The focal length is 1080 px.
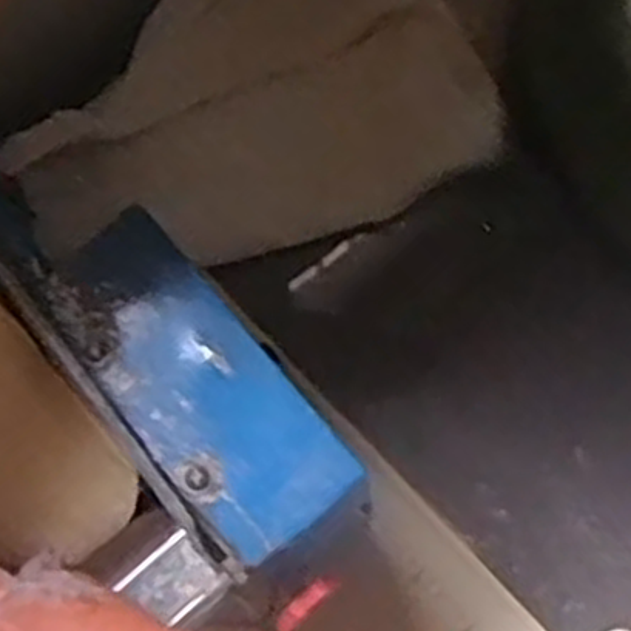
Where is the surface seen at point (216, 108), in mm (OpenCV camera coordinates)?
(-73, -153, 801)

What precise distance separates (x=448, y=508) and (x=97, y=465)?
0.304m

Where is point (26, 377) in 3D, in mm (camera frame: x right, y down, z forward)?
(-137, 29, 519)

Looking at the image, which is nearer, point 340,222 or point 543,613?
point 543,613

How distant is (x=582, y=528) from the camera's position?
0.738 metres

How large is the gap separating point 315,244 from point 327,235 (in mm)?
12

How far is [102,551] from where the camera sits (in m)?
0.524

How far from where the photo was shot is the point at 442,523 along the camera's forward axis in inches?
29.34

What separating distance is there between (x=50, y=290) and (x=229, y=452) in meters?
0.115

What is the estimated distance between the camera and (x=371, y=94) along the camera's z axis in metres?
0.807

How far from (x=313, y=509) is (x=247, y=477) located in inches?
1.31

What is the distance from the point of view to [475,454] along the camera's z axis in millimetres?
764

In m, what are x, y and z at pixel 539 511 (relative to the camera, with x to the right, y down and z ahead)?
(0.155, 0.136, 0.746)

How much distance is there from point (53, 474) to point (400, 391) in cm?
31.9

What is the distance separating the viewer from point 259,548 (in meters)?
0.484

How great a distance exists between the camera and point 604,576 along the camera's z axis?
721 mm

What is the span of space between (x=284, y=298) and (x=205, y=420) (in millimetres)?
297

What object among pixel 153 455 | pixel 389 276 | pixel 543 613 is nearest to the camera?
pixel 153 455

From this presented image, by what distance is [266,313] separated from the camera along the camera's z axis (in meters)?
0.789

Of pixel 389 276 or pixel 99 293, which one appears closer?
pixel 99 293

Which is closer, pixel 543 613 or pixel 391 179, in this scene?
pixel 543 613

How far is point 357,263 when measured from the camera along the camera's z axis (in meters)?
0.794

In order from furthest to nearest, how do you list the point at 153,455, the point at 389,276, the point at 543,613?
1. the point at 389,276
2. the point at 543,613
3. the point at 153,455
